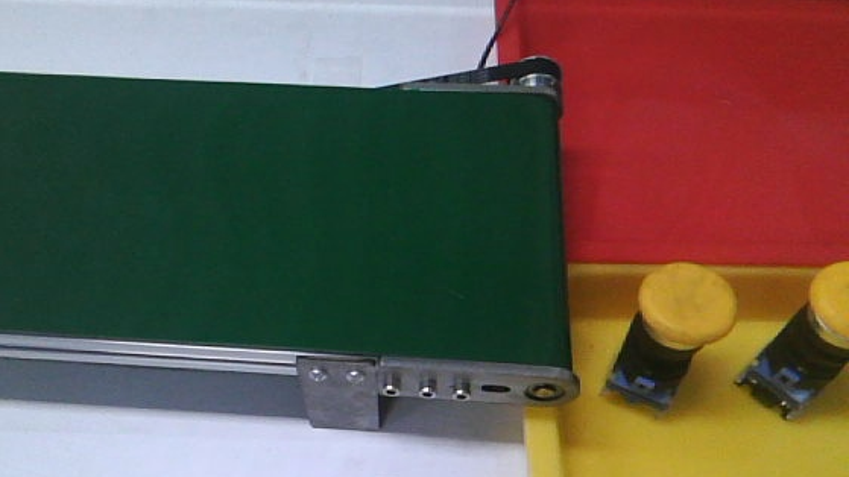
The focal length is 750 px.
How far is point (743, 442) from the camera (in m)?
0.350
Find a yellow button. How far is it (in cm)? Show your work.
Pixel: (688, 304)
Endpoints: (648, 324), (728, 284)
Span in pixels = sqrt((728 - 648)**2 + (324 - 284)**2) = 89 px
Actual span ~ 3.7 cm
Distance = focal length * actual span / span in pixels = 750 * 3.7 / 89 = 31.2 cm
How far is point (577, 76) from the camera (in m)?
0.466
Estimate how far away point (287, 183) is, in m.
0.343
